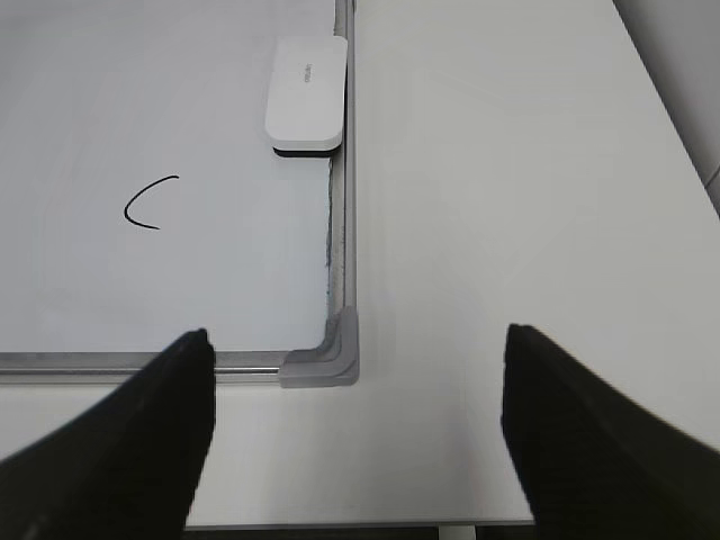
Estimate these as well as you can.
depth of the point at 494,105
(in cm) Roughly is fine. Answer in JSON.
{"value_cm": 50}
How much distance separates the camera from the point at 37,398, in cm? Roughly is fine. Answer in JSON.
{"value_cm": 34}
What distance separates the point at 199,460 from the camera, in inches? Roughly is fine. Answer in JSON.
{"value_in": 4}
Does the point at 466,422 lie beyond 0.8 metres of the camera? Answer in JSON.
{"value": false}
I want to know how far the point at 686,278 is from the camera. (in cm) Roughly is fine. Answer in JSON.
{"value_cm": 39}
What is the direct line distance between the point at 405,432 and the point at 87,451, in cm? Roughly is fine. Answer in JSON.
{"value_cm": 27}
